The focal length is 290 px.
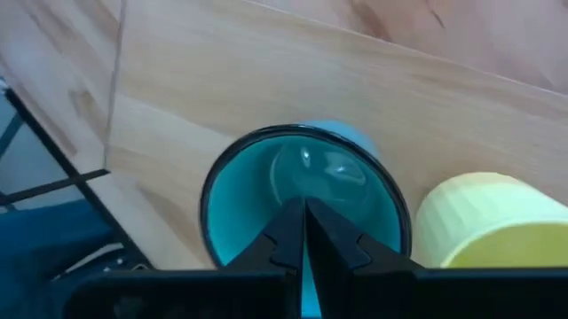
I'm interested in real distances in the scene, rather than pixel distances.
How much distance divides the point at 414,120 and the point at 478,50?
85mm

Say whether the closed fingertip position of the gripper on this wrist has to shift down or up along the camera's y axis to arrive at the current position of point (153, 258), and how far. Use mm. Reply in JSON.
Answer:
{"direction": "down", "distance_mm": 110}

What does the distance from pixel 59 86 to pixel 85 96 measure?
0.043 metres

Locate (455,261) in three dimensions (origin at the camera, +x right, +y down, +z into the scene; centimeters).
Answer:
(8.5, 5.0, 13.9)

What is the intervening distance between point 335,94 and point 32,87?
0.396 metres

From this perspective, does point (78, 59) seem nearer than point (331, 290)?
No

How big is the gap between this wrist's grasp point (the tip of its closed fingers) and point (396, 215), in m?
0.057

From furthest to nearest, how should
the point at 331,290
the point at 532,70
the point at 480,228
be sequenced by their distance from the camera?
the point at 532,70 → the point at 480,228 → the point at 331,290

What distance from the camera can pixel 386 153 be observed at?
0.223 metres

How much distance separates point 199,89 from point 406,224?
0.658 ft

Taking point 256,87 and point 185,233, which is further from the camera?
point 185,233

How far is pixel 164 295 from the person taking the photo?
0.035 m

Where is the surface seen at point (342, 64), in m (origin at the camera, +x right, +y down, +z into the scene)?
(0.045, -0.073, 0.216)

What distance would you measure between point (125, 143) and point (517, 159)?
1.111ft

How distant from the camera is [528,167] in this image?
0.652 ft

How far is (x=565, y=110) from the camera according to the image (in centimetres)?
18.6

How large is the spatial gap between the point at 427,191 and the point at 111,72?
349 mm

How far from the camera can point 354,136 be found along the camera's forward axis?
0.743ft

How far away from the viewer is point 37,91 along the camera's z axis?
1.205ft

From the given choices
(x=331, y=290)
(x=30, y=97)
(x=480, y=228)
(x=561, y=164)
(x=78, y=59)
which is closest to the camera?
(x=331, y=290)

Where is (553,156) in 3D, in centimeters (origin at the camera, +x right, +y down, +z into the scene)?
(18.4, -0.3, 19.3)

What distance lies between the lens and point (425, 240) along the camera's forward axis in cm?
17.4

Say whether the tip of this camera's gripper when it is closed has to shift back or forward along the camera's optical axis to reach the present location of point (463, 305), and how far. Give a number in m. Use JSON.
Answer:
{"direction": "back", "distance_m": 0.073}

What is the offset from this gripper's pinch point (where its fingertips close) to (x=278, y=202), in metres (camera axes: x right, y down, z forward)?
(-0.014, 0.014, 0.116)

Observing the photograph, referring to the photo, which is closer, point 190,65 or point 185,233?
point 190,65

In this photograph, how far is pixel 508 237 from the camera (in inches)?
5.40

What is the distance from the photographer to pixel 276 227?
0.256 ft
